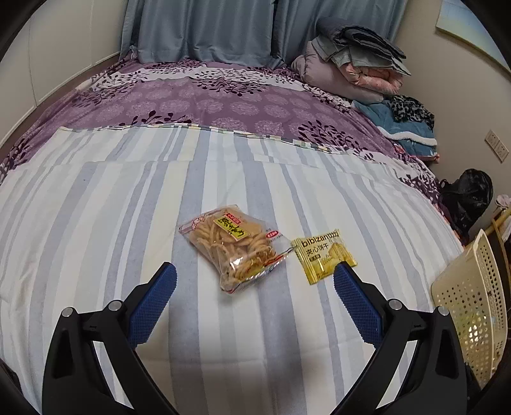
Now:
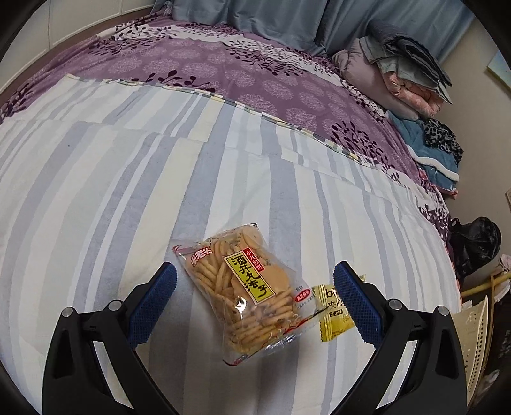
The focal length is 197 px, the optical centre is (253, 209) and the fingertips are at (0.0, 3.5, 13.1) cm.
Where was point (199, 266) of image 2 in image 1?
[198, 231]
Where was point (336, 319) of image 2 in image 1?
[316, 262]
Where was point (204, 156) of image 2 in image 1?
[192, 169]
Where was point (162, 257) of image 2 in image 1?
[171, 239]
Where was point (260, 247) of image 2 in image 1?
[239, 213]
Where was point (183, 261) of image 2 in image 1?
[188, 236]
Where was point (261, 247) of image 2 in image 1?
[240, 213]
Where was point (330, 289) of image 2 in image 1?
[305, 240]
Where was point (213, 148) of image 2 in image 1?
[197, 164]
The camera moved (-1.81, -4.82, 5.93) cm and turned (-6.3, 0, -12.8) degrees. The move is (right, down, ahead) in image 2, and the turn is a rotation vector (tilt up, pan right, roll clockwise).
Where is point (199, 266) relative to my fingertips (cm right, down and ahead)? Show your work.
Match in image 1: (198, 231)
Lens distortion: small
With the camera's turn undone = (198, 231) rotated by (6.3, 0, 12.8) degrees = (197, 197)
Disparity in y = 197 - 266 = -69 px
Pixels from centre = 197 - 209 = -12 px
Depth = (focal length * move down - pixels from centre * move ahead) / disparity = (197 * (-4.82) - (-12) * 5.93) / (-69) = (-949.54 - (-71.16)) / (-69) = -878.38 / (-69) = 12.7 cm
Right of the camera: about -3.7 cm
Down from the camera: about 3.9 cm
Offset = (right, down, depth) - fingertips = (-3.7, 3.9, 12.7) - (0.0, 3.5, 13.1) = (-3.7, 0.4, -0.4) cm
Between the fingers? maybe
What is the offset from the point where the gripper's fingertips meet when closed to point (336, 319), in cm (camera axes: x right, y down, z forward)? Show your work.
Match in image 1: (316, 262)
Lens distortion: too large to triangulate
Depth: about 14.5 cm
Right of the camera: about 7.5 cm
Down from the camera: about 9.8 cm
Offset = (right, down, depth) - fingertips = (7.5, 9.8, 14.5) - (0.0, 3.5, 13.1) = (7.5, 6.3, 1.4) cm
Between the fingers? no
